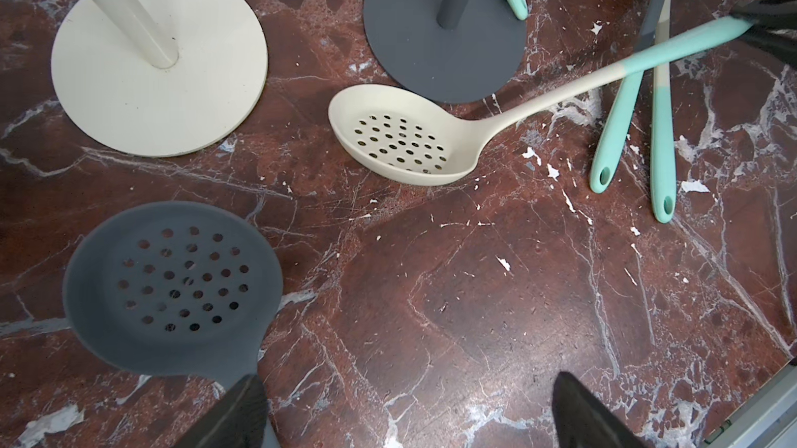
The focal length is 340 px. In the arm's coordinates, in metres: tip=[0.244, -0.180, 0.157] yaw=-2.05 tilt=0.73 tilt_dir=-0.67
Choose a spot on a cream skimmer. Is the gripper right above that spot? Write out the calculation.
Cream skimmer: at (401, 132)
Where the gripper would land: (377, 330)
Offset right in the image: about 0.013 m
Offset up in the image: about 0.125 m
Image right, in the arm's axes = (cos(yaw), sin(yaw)) = (cos(-2.05), sin(-2.05)) = (-0.461, -0.887)
Image up, in the arm's axes = (-sin(yaw), cos(yaw)) = (0.887, -0.461)
Move = offset right * image right + offset up * image up = 0.013 * (-0.461, -0.887) + 0.125 * (0.887, -0.461) = (0.105, -0.069) m
Goal = tip + move = (0.244, -0.180) + (0.105, -0.069) = (0.349, -0.249) m
Distance to move = sqrt(0.105^2 + (-0.069)^2) = 0.126 m
Lined up (within 0.02 m)? 0.126 >= 0.02, so no
